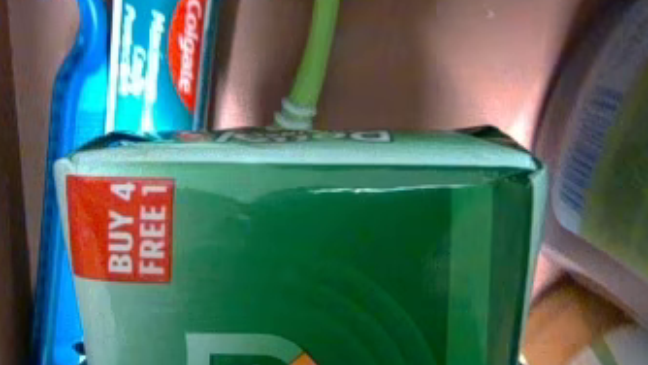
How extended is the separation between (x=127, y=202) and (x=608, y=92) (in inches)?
4.20

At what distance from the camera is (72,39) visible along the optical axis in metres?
0.140

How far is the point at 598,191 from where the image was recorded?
126mm

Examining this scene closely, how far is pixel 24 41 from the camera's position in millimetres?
139

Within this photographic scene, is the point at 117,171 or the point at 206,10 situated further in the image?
the point at 206,10

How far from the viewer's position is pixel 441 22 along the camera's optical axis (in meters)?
0.147

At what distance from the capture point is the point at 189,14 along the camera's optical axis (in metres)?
0.124

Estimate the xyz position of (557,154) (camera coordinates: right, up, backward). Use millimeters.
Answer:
(53, 7, -145)

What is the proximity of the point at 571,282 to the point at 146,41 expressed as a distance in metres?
0.118

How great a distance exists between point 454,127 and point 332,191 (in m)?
0.098

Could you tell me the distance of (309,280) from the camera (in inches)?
2.53

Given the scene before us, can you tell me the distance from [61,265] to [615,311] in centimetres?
12.6

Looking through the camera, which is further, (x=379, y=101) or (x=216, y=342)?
(x=379, y=101)

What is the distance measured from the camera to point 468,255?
64 mm

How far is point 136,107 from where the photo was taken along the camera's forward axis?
0.419 feet

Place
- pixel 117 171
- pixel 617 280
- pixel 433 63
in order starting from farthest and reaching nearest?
pixel 433 63 → pixel 617 280 → pixel 117 171

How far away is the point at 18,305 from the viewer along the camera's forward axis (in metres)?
0.150

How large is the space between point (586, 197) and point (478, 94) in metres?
0.037

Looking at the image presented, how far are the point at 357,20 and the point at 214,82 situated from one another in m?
0.036

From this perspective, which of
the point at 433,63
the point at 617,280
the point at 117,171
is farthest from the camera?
the point at 433,63

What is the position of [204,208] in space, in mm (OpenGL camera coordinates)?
(-12, -3, -64)

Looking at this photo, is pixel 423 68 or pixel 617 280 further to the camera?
pixel 423 68

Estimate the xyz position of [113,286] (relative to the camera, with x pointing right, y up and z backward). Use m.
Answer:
(-0.022, -0.011, -0.065)
